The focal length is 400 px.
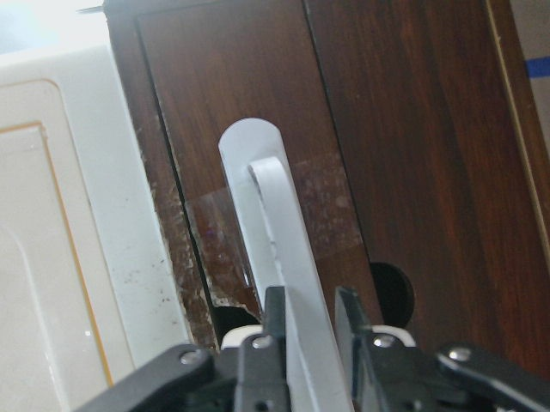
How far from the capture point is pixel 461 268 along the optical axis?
0.206 metres

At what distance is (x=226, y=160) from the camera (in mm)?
183

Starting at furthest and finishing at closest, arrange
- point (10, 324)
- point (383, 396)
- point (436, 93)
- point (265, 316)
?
point (436, 93) > point (10, 324) > point (265, 316) > point (383, 396)

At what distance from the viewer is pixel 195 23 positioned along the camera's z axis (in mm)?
188

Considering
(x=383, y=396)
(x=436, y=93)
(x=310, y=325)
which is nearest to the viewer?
(x=383, y=396)

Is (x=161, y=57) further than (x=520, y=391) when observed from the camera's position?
Yes

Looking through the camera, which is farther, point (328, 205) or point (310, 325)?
point (328, 205)

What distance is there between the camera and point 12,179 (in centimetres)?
18.0

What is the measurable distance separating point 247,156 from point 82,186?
0.252 ft

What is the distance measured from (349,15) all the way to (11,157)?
0.566 ft

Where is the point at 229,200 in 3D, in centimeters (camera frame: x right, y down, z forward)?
(-2.4, -0.2, 18.8)

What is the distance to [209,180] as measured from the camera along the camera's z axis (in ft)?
0.613

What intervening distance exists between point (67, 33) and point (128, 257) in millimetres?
112

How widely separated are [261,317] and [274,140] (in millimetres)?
82

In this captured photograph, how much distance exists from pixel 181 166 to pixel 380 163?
96mm

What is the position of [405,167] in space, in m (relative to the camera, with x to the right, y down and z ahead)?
(0.062, -0.019, 0.203)

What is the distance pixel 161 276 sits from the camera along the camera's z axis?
18.8 centimetres

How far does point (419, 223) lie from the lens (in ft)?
0.667

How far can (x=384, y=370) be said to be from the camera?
3.81 inches

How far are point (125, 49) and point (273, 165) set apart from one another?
0.302 feet

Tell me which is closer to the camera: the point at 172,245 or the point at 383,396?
the point at 383,396

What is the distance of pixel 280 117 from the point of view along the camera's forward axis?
0.634 feet

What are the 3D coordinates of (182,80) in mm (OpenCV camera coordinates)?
(-46, -58, 187)
